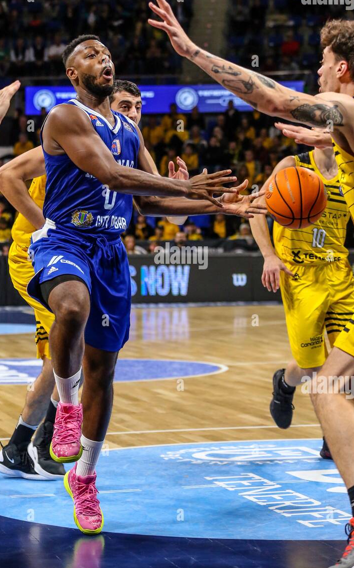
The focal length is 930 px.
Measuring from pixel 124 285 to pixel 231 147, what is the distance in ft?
53.5

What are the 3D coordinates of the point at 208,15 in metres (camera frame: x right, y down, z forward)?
(0.81, -6.90, 23.90)

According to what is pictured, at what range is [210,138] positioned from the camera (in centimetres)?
2097

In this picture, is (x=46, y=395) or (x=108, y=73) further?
(x=46, y=395)

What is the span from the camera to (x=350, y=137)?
375 centimetres

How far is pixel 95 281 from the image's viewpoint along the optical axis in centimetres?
458

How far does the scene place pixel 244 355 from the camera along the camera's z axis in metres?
11.2

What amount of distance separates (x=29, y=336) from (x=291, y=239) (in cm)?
751

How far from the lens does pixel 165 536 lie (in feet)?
14.6

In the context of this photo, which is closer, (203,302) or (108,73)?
(108,73)

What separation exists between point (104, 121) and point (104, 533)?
2029mm

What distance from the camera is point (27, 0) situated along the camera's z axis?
23.8 meters

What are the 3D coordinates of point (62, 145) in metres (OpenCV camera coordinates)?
(-0.54, -0.66, 4.44)

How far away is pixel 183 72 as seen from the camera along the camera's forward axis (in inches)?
888

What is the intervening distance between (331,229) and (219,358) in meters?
5.00

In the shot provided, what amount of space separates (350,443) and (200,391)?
494 centimetres

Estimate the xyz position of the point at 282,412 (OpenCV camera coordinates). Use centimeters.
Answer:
(73, 89, 647)

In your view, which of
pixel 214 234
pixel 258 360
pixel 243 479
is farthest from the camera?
pixel 214 234

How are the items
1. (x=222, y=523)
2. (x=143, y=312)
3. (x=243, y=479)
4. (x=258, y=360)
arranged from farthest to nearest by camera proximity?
(x=143, y=312), (x=258, y=360), (x=243, y=479), (x=222, y=523)

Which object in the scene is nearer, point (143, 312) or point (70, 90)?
point (143, 312)

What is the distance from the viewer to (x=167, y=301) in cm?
1749

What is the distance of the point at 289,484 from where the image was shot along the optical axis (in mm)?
5425

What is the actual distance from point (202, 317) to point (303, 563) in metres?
11.3
